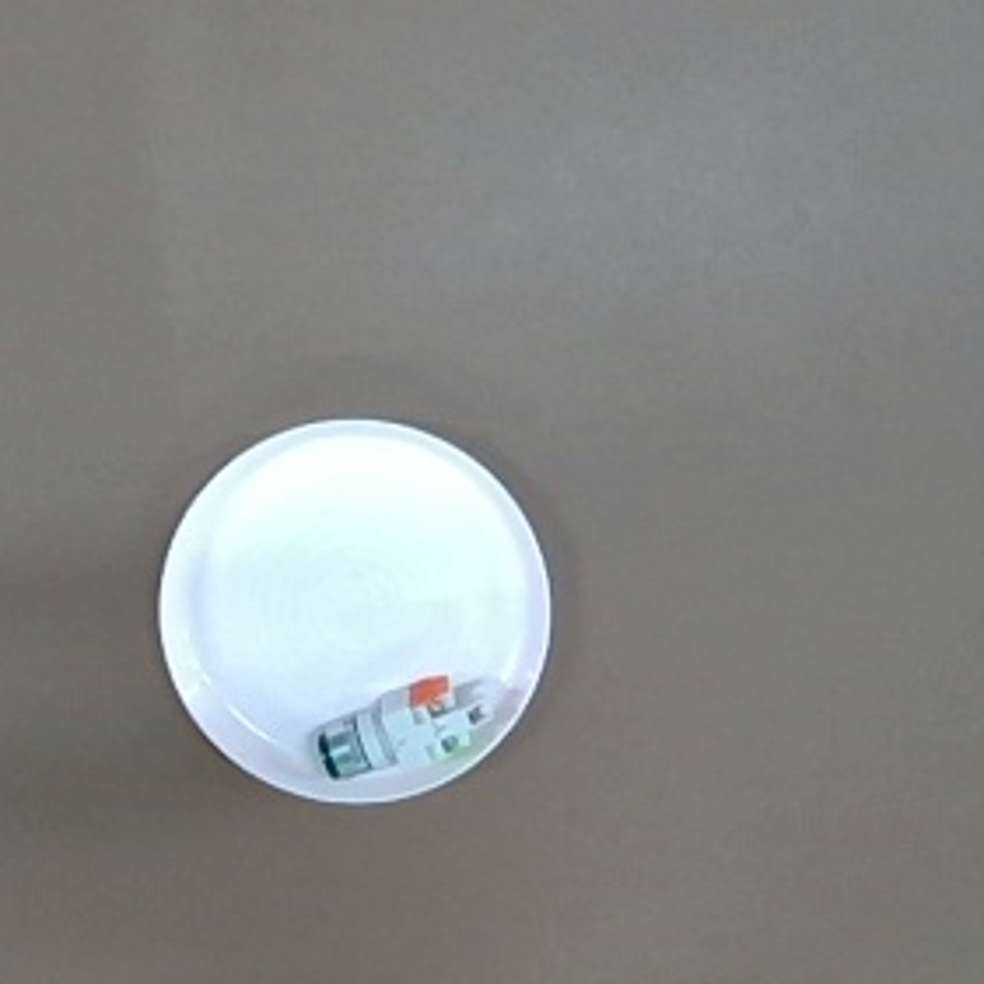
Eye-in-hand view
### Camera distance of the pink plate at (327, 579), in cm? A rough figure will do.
65 centimeters.

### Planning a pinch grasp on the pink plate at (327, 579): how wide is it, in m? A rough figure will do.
0.19 meters.

